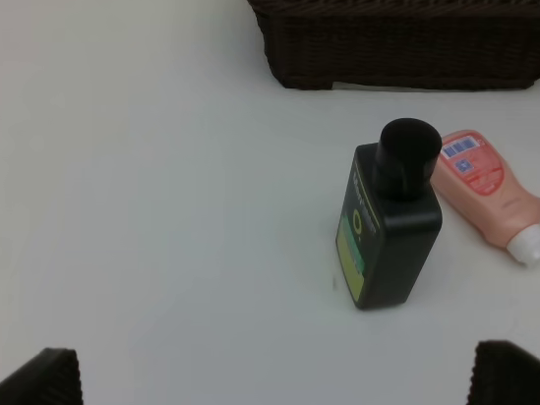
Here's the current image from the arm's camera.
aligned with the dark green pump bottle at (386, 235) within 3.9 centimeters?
No.
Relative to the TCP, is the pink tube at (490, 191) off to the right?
Yes.
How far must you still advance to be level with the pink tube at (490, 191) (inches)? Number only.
11.9
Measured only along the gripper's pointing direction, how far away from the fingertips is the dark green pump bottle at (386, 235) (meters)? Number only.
0.198
